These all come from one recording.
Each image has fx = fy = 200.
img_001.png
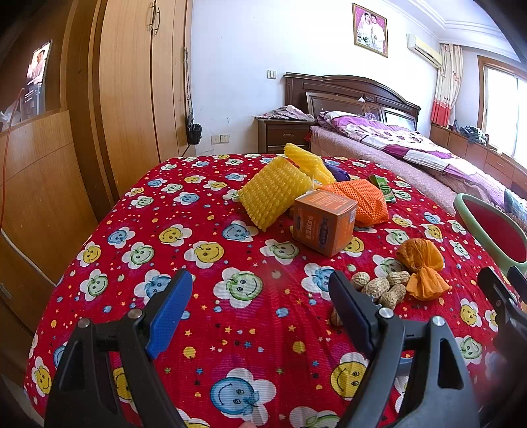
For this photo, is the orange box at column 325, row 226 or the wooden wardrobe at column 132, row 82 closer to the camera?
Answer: The orange box.
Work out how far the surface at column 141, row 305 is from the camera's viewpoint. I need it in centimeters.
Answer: 13 cm.
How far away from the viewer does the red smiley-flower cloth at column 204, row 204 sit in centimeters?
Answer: 27 cm.
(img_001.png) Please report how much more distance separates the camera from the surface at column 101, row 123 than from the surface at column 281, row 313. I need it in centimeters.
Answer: 18 cm.
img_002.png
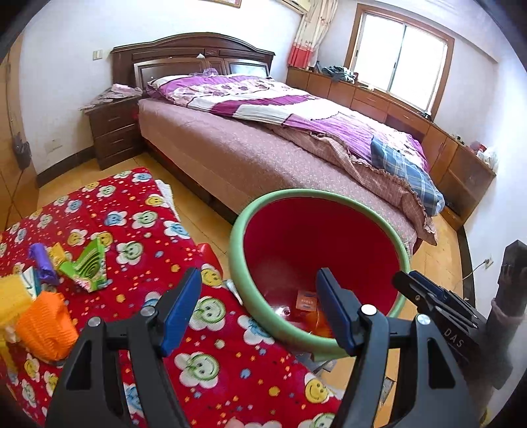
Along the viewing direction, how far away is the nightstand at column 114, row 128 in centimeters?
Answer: 112 cm.
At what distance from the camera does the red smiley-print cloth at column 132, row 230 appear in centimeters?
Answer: 23 cm.
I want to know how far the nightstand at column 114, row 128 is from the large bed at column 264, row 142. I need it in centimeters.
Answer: 123 cm.
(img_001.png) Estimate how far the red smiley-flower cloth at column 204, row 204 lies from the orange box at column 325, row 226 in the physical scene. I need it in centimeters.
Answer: 16 cm.
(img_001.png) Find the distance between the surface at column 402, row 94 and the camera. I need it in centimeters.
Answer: 185 cm.
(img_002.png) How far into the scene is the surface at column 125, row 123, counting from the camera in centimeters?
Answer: 117 cm.
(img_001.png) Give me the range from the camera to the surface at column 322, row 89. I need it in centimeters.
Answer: 171 cm.
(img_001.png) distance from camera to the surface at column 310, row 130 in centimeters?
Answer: 164 cm.
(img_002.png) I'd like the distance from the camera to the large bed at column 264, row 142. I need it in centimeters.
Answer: 77 cm.
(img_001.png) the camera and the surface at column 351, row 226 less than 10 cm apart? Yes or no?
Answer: No.
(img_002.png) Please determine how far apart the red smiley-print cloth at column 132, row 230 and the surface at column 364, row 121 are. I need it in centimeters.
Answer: 165 cm.
